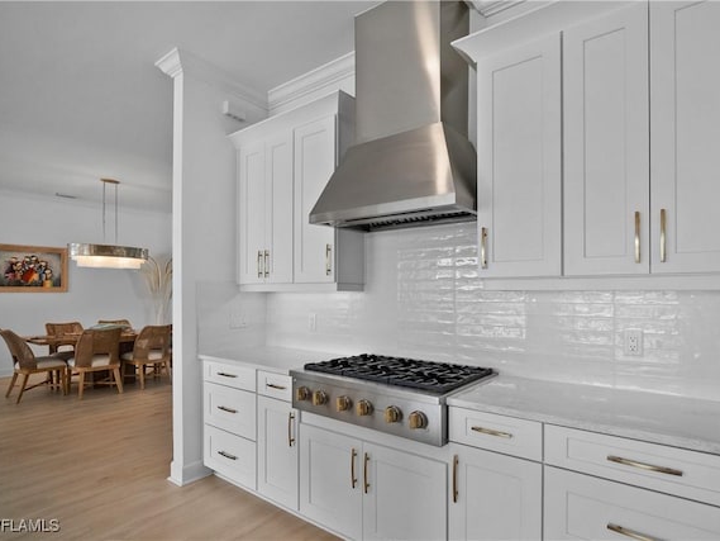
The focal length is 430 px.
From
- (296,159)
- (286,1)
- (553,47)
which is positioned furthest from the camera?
(296,159)

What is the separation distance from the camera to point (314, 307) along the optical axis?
3.15m

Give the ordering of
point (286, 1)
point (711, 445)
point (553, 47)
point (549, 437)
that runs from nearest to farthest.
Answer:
point (711, 445) → point (549, 437) → point (553, 47) → point (286, 1)

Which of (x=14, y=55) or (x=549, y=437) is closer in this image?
(x=549, y=437)

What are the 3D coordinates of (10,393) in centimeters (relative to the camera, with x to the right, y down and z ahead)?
(-446, 157, 569)

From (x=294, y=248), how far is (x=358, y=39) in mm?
1303

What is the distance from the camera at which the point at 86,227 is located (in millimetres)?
7590

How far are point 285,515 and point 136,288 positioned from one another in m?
6.88

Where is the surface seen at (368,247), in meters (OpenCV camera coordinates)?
(0.06, -0.15, 2.83)

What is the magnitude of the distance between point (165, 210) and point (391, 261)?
6.94m

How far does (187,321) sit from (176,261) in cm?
41

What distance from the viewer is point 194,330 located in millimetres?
3013

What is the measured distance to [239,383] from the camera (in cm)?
273

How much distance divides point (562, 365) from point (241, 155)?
2597 mm

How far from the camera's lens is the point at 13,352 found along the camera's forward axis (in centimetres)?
546

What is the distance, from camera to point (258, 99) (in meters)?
3.46

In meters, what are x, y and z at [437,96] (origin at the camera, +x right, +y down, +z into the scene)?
(0.39, -0.87, 2.14)

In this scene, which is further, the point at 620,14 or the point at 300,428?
the point at 300,428

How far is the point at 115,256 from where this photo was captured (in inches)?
218

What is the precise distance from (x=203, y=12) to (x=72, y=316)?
6.62m

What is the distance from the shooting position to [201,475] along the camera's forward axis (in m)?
3.03

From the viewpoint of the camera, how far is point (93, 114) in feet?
12.9

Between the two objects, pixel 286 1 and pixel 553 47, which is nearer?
pixel 553 47
